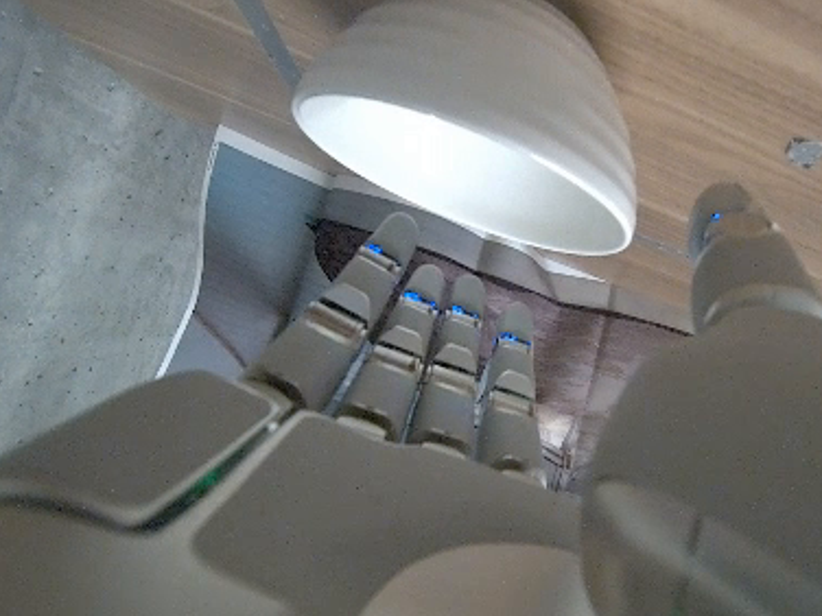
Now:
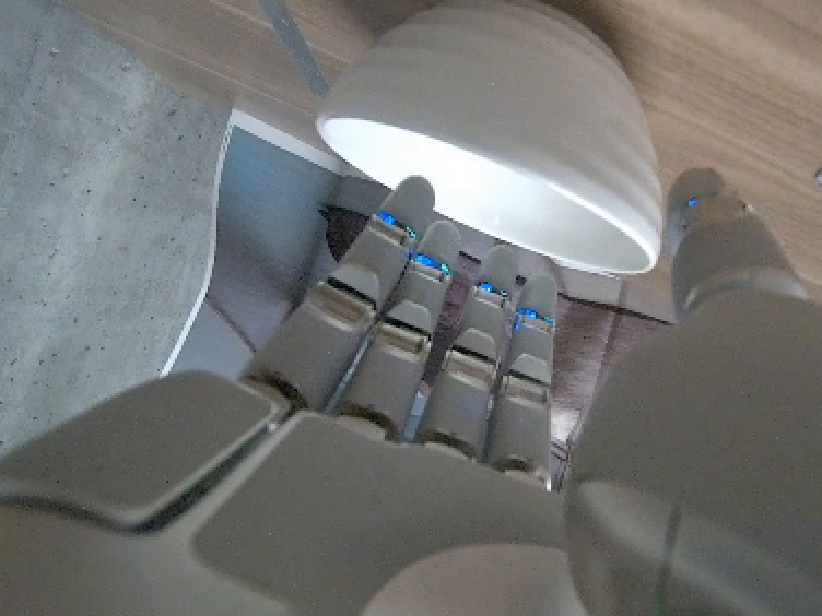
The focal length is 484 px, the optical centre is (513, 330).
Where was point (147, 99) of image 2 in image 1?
[133, 119]
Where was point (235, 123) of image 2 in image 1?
[221, 140]
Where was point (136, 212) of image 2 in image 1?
[123, 232]
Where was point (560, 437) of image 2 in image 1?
[553, 442]
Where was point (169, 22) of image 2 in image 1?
[152, 36]
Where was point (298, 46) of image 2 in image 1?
[279, 52]
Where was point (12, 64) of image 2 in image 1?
out of view
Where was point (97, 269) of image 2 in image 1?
[84, 289]
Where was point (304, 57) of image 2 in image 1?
[286, 64]
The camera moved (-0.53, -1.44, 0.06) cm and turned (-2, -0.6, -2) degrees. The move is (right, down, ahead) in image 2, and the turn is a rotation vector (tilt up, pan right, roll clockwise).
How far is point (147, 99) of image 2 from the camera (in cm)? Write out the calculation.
Match in image 1: (133, 119)
Lens distortion: small, but non-square pixels can throw off triangulation
Estimated depth ≈ 54.1 cm
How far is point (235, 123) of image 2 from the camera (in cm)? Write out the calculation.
Match in image 1: (221, 140)
Lens distortion: small, but non-square pixels can throw off triangulation
Estimated depth ≈ 55.3 cm
